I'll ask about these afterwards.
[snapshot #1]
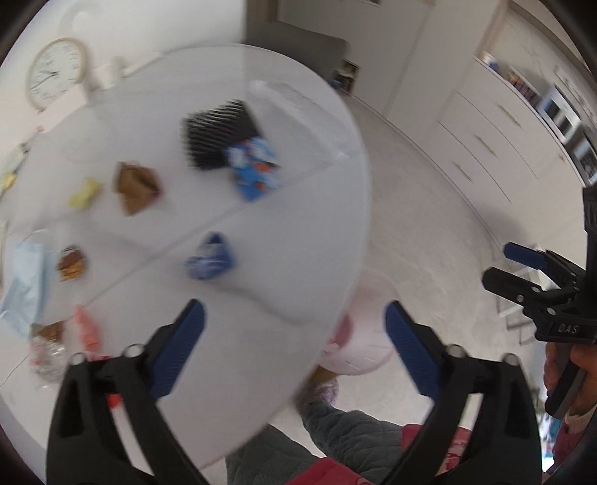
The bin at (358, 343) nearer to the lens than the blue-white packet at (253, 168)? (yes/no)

No.

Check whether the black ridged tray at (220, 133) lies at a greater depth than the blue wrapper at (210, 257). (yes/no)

Yes.

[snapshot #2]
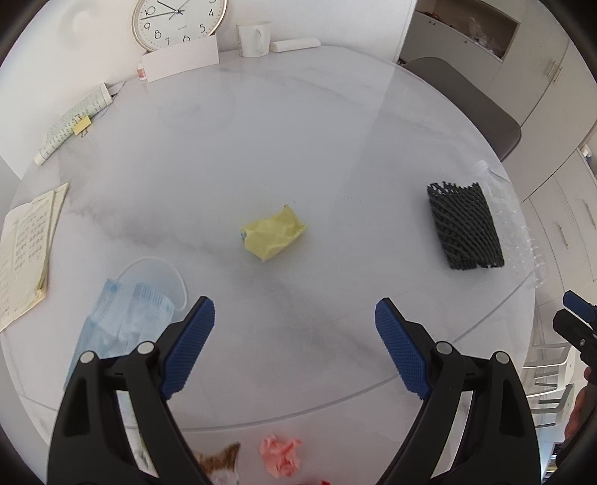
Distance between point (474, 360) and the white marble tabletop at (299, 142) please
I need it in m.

0.304

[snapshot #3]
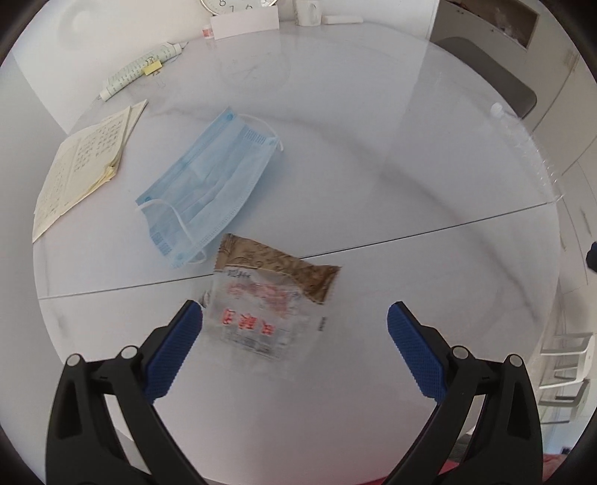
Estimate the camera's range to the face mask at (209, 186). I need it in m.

0.197

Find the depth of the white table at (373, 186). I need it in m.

0.201

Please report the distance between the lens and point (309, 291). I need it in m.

0.169

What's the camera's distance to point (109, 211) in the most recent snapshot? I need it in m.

0.206

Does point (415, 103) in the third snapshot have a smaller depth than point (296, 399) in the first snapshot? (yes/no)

Yes.

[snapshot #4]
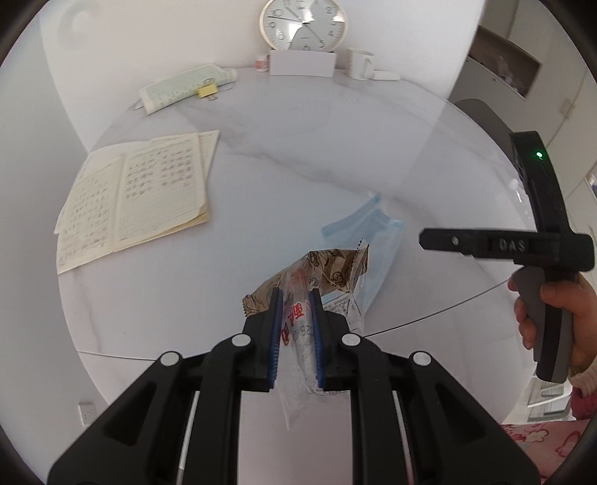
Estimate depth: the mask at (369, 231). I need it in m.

0.271

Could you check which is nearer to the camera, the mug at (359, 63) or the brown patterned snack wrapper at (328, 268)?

brown patterned snack wrapper

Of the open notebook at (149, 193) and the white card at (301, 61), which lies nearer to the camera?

open notebook

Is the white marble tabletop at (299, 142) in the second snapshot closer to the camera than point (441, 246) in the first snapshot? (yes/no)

Yes.

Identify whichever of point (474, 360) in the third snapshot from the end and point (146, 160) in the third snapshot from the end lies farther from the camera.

point (146, 160) in the third snapshot from the end

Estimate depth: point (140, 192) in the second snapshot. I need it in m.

0.246

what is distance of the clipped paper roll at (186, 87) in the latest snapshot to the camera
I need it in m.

0.419

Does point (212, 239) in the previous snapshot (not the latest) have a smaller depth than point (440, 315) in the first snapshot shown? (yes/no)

Yes.

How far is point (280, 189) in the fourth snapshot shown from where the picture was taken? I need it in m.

0.304

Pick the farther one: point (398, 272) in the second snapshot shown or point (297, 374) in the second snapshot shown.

point (398, 272) in the second snapshot shown

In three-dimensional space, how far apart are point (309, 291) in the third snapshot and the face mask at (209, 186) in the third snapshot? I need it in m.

0.128

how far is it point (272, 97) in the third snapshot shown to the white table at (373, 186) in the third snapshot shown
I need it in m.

0.179

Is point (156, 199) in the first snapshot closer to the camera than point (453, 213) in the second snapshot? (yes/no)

No.

